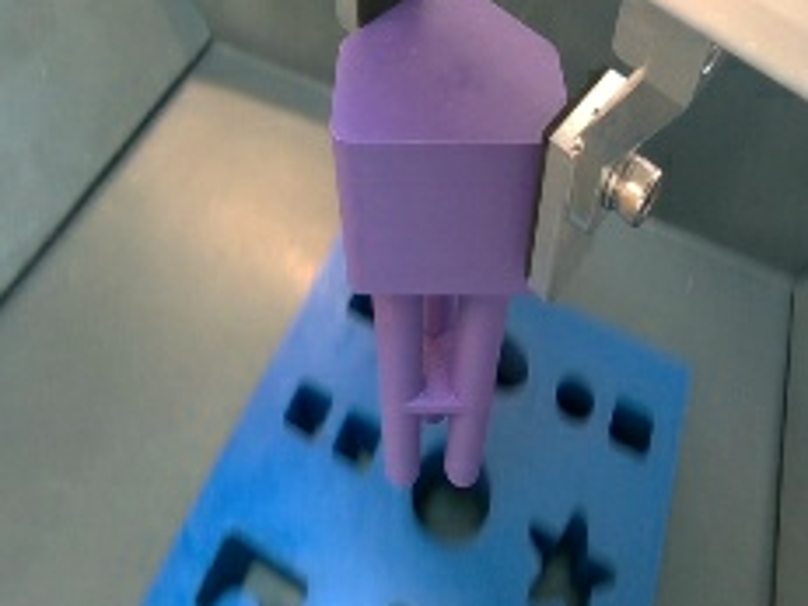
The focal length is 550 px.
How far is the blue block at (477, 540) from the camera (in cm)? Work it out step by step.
Physical size ≈ 23.3 cm
Edge pixels: (212, 474), (653, 585)
Size in the image = sqrt((653 - 212)^2 + (585 - 474)^2) = 455 px
Distance = focal length * physical size / size in the image = 550 * 23.3 / 455 = 28.2 cm
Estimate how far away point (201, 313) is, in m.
0.40
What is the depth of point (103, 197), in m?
0.45
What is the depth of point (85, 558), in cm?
32.4
